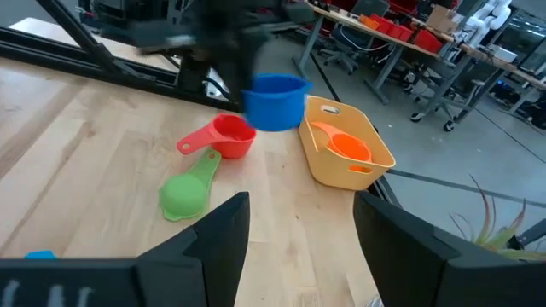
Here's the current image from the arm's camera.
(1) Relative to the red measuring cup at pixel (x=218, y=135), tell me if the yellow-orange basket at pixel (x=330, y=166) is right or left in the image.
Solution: right
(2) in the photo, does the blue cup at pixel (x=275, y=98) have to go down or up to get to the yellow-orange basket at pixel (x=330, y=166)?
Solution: down
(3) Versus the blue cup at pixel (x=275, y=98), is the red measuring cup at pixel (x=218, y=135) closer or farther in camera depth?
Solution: farther
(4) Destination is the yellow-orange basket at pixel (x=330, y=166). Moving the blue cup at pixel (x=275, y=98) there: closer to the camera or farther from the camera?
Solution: farther
